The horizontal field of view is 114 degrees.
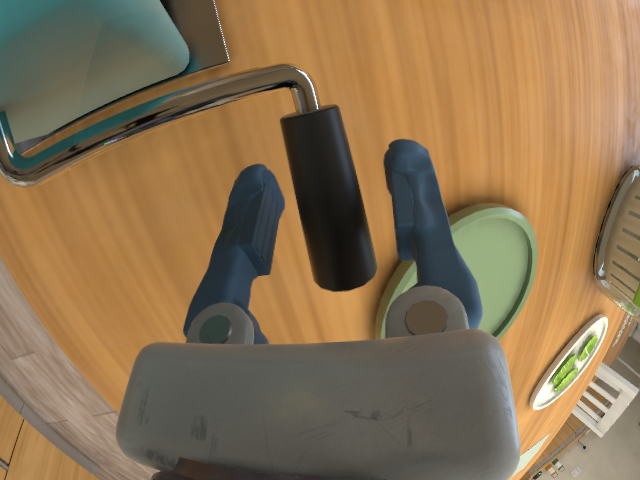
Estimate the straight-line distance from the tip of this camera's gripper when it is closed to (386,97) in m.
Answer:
0.103

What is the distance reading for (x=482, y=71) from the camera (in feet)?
0.652

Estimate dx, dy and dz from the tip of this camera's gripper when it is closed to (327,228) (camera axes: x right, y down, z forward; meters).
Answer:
(-0.002, 0.021, -0.024)

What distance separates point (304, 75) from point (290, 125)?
1.5cm

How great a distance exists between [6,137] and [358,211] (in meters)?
0.103

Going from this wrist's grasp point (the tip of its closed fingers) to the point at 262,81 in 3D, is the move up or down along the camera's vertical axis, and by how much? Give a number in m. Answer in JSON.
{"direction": "up", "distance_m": 0.018}

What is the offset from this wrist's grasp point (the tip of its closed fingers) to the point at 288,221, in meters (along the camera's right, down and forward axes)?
(-0.025, 0.012, 0.085)

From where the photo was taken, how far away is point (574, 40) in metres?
0.209

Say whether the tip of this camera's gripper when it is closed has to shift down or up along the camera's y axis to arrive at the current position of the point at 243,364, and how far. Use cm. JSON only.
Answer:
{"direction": "down", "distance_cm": 4.5}

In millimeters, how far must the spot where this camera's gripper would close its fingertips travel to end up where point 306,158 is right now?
34

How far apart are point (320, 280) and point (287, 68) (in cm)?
6.8

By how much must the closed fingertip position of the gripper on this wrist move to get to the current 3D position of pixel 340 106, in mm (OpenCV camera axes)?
(8, -57, 63)

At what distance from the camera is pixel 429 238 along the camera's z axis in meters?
0.081

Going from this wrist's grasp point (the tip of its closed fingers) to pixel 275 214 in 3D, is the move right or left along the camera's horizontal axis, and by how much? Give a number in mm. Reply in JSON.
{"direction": "left", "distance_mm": 21}

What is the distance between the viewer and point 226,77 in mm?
74

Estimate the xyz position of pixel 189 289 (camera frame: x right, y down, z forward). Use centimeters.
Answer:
(-8.8, 3.3, 20.4)

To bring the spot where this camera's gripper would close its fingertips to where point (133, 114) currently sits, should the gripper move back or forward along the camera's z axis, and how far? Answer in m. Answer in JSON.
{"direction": "back", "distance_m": 0.056}

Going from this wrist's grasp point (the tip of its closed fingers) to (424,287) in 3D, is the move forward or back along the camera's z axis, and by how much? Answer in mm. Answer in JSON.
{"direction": "back", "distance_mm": 51}

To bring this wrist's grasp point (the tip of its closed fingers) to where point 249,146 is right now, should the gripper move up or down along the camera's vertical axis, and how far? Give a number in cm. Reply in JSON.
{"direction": "up", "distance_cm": 3.0}

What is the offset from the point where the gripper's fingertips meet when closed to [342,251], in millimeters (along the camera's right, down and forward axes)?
(3, 28, -21)
